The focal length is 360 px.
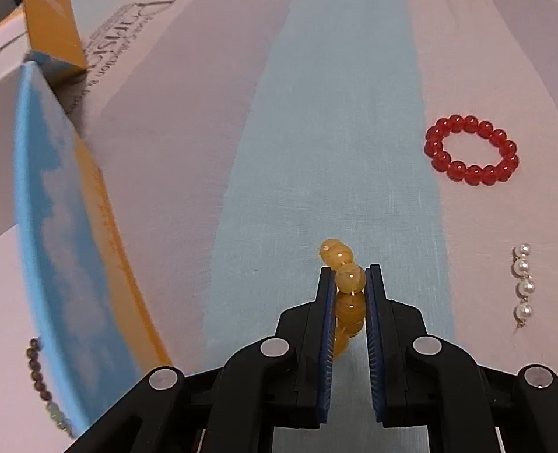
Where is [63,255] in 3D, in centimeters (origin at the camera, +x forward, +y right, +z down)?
(13.5, -9.4, 1.4)

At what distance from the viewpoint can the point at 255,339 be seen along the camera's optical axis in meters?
0.200

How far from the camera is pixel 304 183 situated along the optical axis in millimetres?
245

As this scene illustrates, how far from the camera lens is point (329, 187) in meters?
0.242

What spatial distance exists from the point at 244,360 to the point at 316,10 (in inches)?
16.27

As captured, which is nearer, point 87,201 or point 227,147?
point 87,201

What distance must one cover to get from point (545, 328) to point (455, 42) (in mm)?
317

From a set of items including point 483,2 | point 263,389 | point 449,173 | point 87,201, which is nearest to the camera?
point 263,389

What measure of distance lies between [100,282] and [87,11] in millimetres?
527

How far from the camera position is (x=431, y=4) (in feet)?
1.226

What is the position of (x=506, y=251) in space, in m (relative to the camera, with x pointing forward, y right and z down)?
(0.204, 0.150, 0.020)

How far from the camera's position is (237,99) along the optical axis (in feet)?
0.969

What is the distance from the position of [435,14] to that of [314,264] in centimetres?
36.4

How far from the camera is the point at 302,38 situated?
1.117 feet

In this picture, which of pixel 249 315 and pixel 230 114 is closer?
pixel 249 315

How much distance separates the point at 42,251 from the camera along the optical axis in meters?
0.116

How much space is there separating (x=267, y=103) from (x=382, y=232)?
0.148 m

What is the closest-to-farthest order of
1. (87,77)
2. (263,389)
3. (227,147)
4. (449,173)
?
(263,389) → (449,173) → (227,147) → (87,77)

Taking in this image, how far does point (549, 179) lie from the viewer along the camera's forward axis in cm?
22.5

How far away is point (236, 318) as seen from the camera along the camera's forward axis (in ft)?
0.679

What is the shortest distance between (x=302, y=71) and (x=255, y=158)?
0.363 ft

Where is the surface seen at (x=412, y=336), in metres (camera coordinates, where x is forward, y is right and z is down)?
(0.081, 0.032, 0.028)

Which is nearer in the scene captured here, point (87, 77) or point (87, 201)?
point (87, 201)
